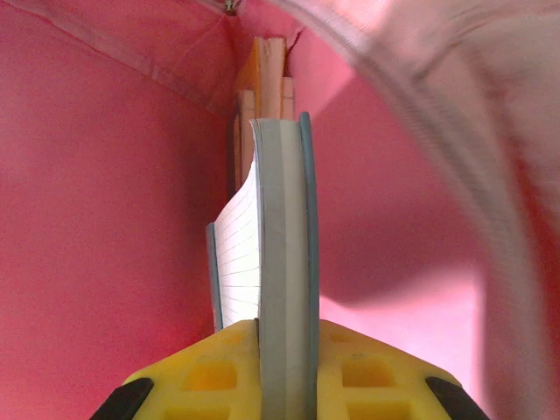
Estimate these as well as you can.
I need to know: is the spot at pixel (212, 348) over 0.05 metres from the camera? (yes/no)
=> Yes
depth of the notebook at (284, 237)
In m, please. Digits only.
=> 0.071
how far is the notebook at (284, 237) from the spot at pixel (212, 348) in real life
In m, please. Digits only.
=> 0.029
